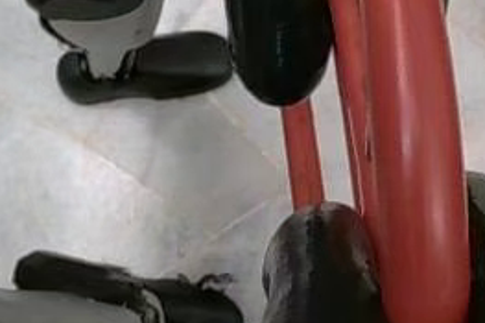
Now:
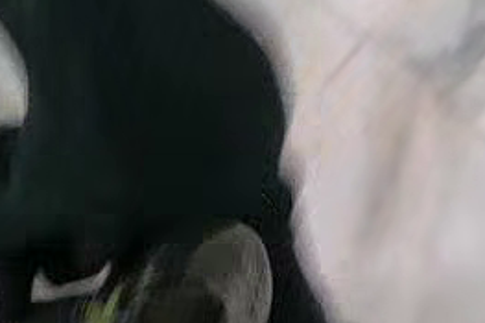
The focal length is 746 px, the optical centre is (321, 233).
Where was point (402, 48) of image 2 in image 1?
out of view
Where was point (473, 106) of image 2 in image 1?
out of view
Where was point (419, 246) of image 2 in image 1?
out of view
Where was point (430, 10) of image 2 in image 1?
out of view
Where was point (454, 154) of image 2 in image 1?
out of view
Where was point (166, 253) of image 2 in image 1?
on the gripper
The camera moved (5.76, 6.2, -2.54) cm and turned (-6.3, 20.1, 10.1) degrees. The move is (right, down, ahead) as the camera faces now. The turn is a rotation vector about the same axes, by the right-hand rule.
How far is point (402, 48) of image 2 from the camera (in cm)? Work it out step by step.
Match in image 1: out of view, so can't triangulate
Depth ~ 92.5 cm
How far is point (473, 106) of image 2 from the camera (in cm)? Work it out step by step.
Match in image 1: out of view, so can't triangulate
Depth ~ 95.8 cm
